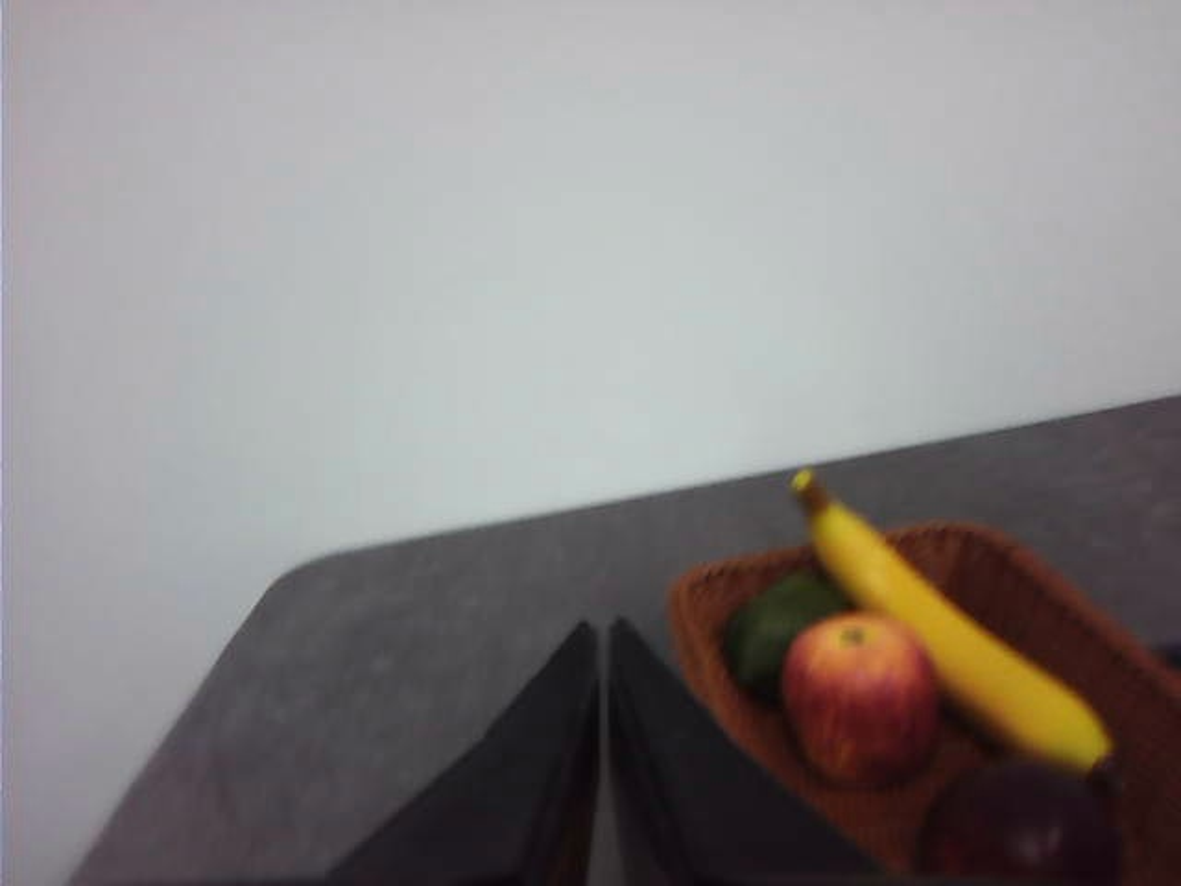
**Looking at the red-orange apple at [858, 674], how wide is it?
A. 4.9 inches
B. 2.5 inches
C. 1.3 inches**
B

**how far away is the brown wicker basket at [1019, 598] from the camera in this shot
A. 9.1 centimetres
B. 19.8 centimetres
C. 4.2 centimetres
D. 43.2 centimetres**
D

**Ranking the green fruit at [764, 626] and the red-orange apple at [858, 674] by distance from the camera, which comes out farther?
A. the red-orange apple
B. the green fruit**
B

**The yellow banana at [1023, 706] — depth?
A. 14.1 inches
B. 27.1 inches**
A

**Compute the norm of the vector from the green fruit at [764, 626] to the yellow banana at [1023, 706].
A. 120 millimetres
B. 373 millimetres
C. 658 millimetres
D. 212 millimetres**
A

